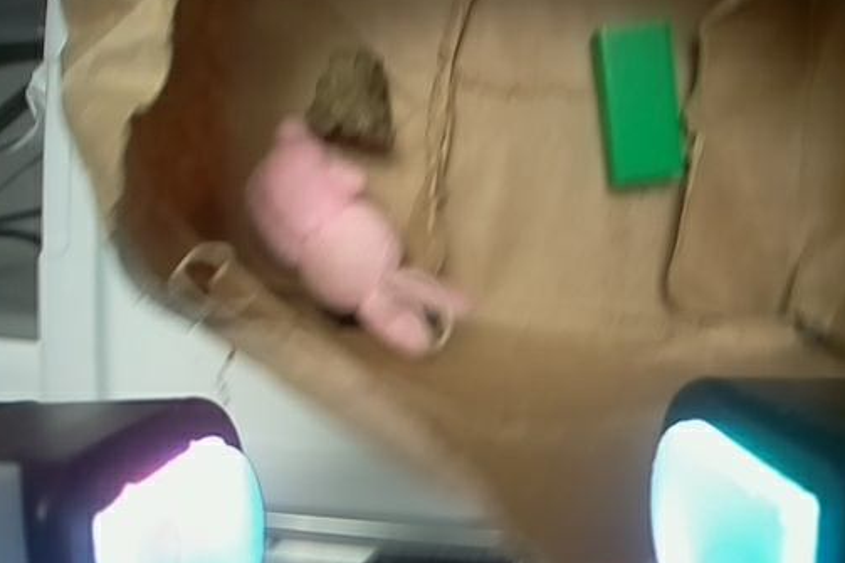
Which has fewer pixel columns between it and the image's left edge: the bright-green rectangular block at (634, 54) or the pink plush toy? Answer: the pink plush toy
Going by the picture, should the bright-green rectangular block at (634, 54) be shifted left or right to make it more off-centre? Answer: right
